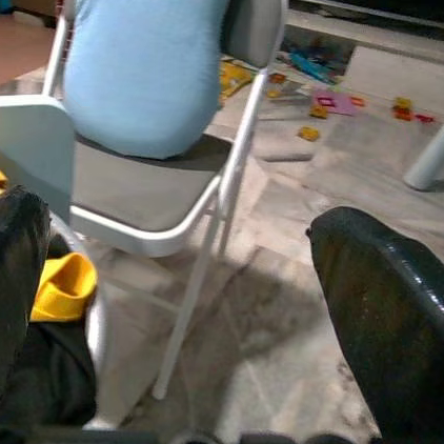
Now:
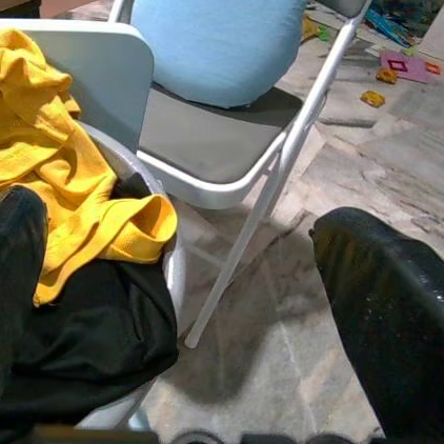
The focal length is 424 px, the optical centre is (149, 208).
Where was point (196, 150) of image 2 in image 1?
[134, 202]
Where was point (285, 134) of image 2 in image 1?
[219, 177]
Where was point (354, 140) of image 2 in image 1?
[295, 174]
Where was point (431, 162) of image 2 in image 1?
[368, 187]
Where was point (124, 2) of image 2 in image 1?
[56, 71]
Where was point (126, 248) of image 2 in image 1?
[48, 309]
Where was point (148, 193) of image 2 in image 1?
[68, 252]
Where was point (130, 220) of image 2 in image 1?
[50, 280]
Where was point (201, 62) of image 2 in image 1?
[132, 119]
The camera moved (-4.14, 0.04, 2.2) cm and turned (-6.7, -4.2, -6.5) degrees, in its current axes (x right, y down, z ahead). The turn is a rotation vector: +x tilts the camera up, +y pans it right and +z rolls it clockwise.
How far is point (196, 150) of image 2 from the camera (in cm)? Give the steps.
Same point in image 1: (134, 202)
Lens distortion: small
Without the rotation = (134, 202) rotated by (6.7, 4.2, 6.5) degrees = (169, 152)
Disparity in x = 169 - 196 = -27 px
Pixels from centre = 169 - 149 = 20 px
Depth = (focal length * move right - pixels from centre * move ahead) / disparity = (424 * (-4.14) - 20 * 2.2) / (-27) = (-1755.36 - 44) / (-27) = -1799.36 / (-27) = 66.6 cm
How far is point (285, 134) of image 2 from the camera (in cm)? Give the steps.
Same point in image 1: (219, 177)
Lens distortion: small
Without the rotation = (219, 177) rotated by (6.7, 4.2, 6.5) degrees = (259, 136)
Disparity in x = 259 - 285 = -26 px
Pixels from centre = 259 - 149 = 110 px
Depth = (focal length * move right - pixels from centre * move ahead) / disparity = (424 * (-4.14) - 110 * 2.2) / (-26) = (-1755.36 - 242) / (-26) = -1997.36 / (-26) = 76.8 cm
